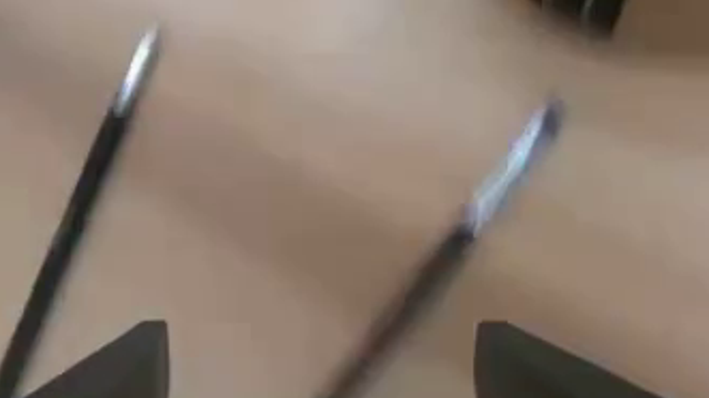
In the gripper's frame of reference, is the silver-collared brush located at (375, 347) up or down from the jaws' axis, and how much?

0.029m down

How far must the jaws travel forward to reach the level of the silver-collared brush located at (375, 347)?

0.052m

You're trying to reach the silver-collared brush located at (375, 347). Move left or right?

Right

